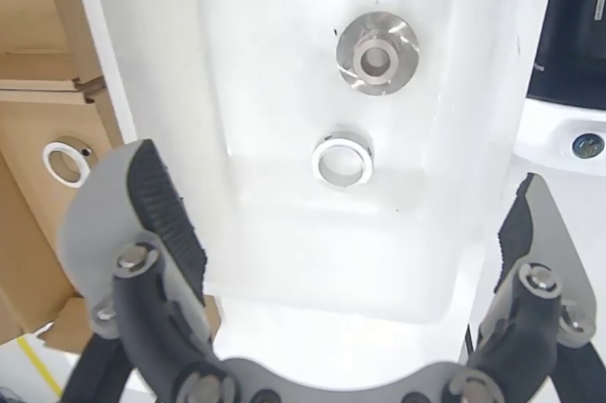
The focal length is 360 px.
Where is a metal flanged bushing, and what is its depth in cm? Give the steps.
Position in the image: (377, 53)
Endpoints: (336, 53), (418, 53)
Apparent size = 418 - 336 = 82 px
Physical size ≈ 5.5 cm
Depth = focal length · physical size / apparent size = 360 · 5.5 / 82 = 24.1 cm
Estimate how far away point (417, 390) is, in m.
0.061
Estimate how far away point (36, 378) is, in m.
2.233
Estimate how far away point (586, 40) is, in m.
0.573
